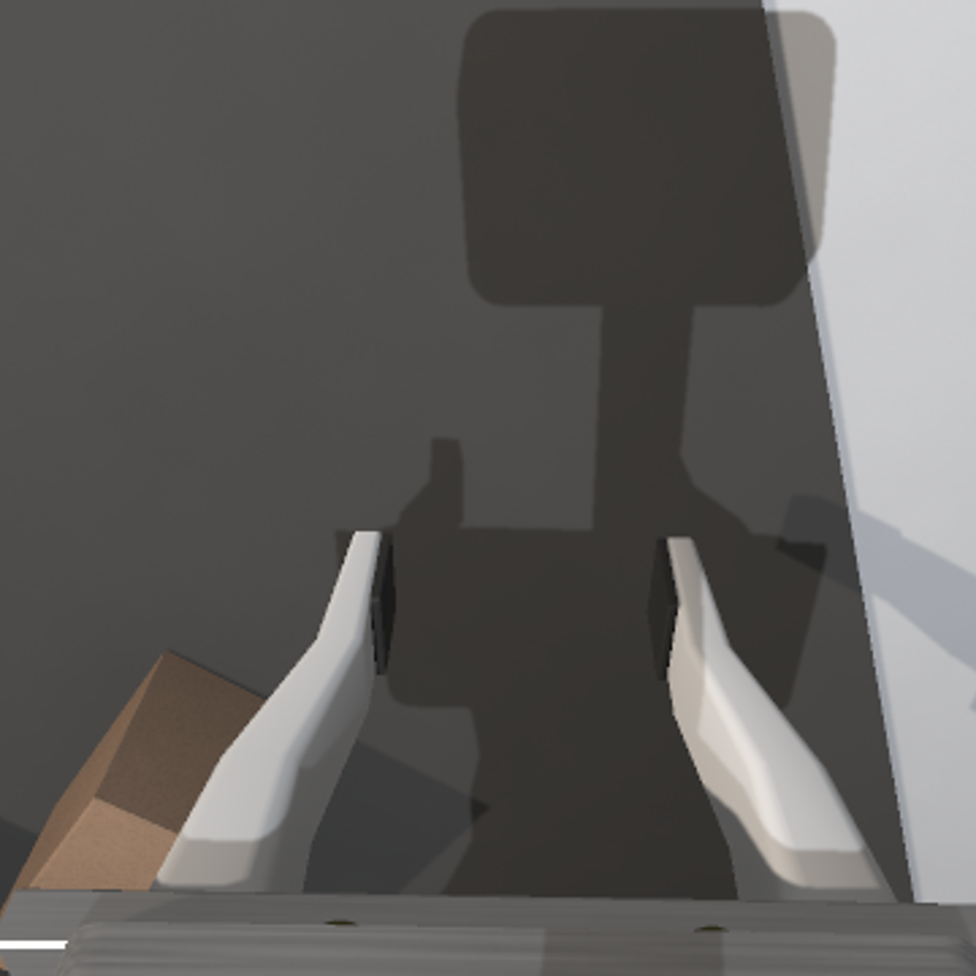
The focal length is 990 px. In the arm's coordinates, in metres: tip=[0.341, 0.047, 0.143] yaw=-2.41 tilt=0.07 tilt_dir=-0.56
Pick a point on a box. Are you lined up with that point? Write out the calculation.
Box: at (136, 784)
Where the gripper would land: (529, 361)
Error right in the picture ≈ -0.087 m
Error up in the picture ≈ -0.090 m
Picture right, in the arm's axes = (cos(yaw), sin(yaw)) = (cos(-2.41), sin(-2.41)) = (-0.744, -0.668)
Picture up, in the arm's axes = (-sin(yaw), cos(yaw)) = (0.668, -0.744)
Move = error right × picture right + error up × picture up = -0.087 × (-0.744, -0.668) + (-0.090) × (0.668, -0.744) = (0.005, 0.125) m
Goal = tip + move = (0.341, 0.047) + (0.005, 0.125) = (0.346, 0.172) m
Distance to move = √(0.005² + 0.125²) = 0.125 m
Lined up (within 0.02 m)? 0.125 ≥ 0.02, so no
